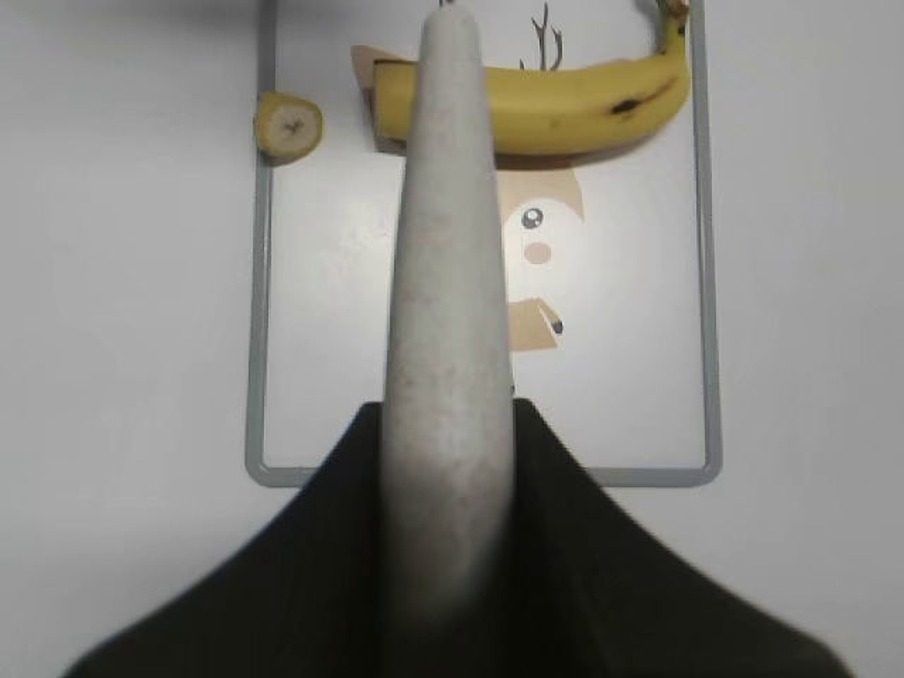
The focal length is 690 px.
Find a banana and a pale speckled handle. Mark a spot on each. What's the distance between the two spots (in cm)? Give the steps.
Banana: at (290, 120), depth ≈ 31.5 cm
Pale speckled handle: at (447, 459), depth ≈ 8.9 cm
Gap across the image ≈ 12.9 cm
Depth gap = 31.5 - 8.9 = 22.6 cm
Straight-line distance = √(gap across the image² + depth gap²) = √(12.9² + 22.6²) = 26.0 cm
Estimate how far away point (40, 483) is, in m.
0.317
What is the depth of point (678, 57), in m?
0.335
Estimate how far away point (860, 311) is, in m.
0.353
